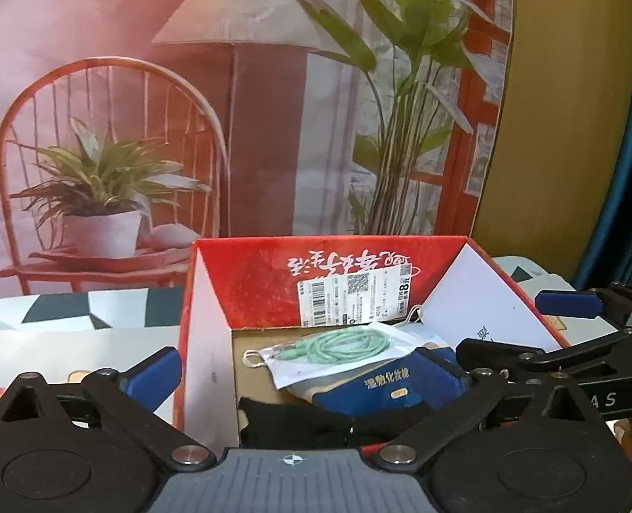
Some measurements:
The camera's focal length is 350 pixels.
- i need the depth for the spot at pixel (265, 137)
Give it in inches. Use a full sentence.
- Along the camera's viewing axis, the spot at pixel (265, 137) is 20.5 in out.
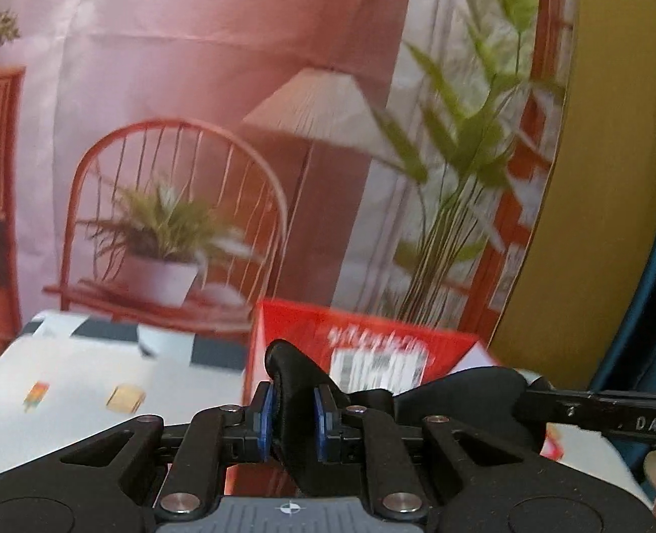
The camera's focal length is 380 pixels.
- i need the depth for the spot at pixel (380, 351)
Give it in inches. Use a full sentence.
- Along the camera's viewing axis, the spot at pixel (380, 351) is 18.5 in out.
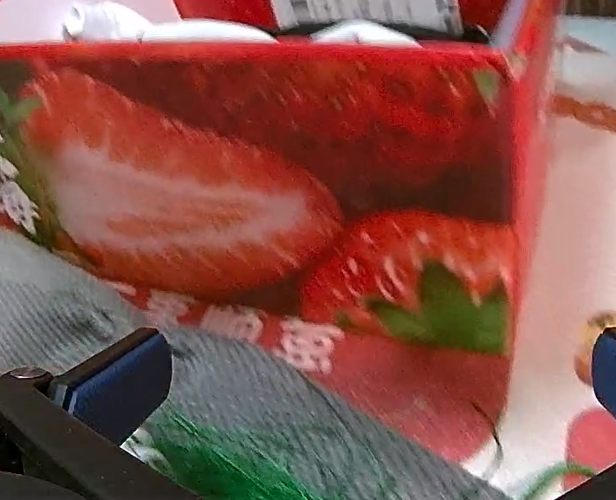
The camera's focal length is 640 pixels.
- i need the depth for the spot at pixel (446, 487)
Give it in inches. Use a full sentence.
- Along the camera's viewing axis, the spot at pixel (446, 487) is 7.1 in out.
